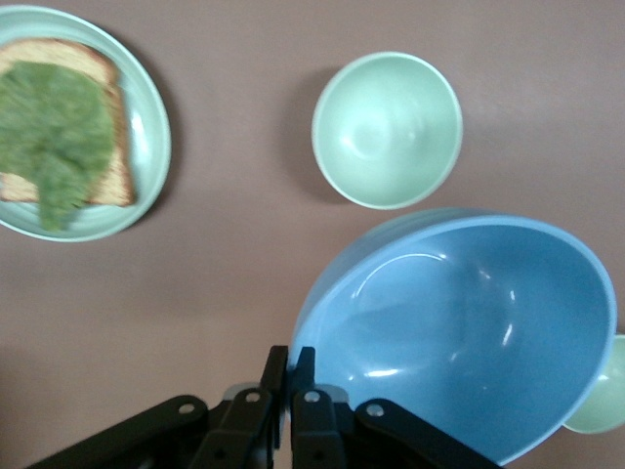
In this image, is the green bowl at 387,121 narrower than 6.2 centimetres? Nope.
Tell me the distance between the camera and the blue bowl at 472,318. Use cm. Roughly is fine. 19 centimetres.
